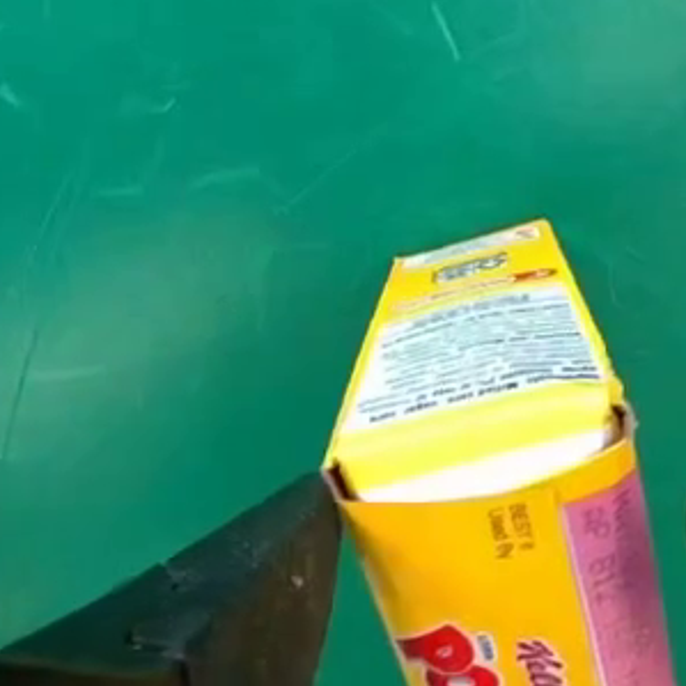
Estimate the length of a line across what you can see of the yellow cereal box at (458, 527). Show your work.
Physical span ≈ 3.9 cm
Opposite edges: (357, 546), (644, 494)
Span in the image = √((644 − 357)² + (546 − 494)²) = 292 px
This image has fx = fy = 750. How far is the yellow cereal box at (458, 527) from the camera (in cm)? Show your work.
Depth = focal length × physical span / span in the image = 750 × 3.9 / 292 = 10.0 cm
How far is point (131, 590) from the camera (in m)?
0.069
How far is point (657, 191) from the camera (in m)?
0.201
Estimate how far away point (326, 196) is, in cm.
19.6
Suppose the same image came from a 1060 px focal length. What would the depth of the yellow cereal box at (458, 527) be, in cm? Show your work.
Depth = focal length × physical span / span in the image = 1060 × 3.9 / 292 = 14.2 cm
